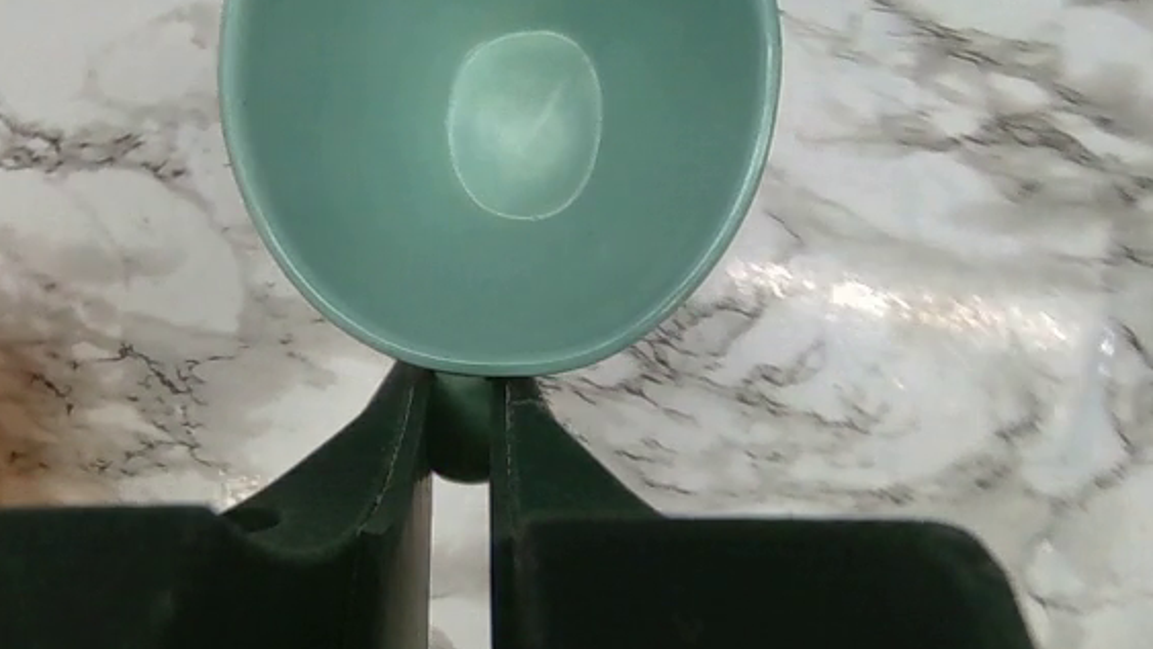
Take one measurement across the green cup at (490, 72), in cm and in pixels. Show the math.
Physical size: about 8.4 cm
Edges: (220, 72), (777, 72)
Size in the image = 777 - 220 = 557 px
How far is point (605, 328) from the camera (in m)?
0.122
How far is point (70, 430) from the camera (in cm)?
28.4
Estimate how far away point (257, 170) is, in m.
0.124
